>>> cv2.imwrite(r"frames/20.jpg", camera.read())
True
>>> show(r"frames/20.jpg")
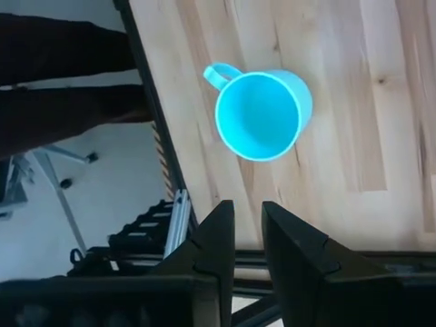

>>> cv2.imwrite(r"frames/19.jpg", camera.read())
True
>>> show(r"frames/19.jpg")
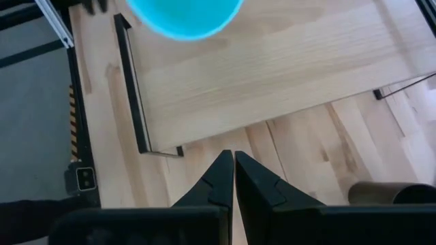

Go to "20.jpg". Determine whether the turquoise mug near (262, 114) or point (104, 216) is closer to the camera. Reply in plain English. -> The turquoise mug near (262, 114), it seems.
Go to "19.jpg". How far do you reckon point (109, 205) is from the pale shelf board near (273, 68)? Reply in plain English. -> It comes to 0.402m.
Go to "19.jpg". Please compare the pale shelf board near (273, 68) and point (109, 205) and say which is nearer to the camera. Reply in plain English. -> The pale shelf board near (273, 68) is closest.
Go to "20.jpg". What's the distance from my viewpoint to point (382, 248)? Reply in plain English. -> 0.357m from the camera.
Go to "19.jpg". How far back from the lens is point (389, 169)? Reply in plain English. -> It's about 0.397m away.
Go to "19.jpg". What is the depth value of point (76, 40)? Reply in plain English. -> Point (76, 40) sits about 0.522m away.
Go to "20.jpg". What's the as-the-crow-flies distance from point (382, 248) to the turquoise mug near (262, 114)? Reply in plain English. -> roughly 0.222m
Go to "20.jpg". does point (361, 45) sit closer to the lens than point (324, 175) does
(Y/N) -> Y.
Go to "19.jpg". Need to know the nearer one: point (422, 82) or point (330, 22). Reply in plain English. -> Point (330, 22).
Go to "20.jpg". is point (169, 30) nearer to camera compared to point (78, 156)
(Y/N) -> Y.
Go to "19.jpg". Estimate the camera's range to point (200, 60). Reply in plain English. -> That's 0.316m.
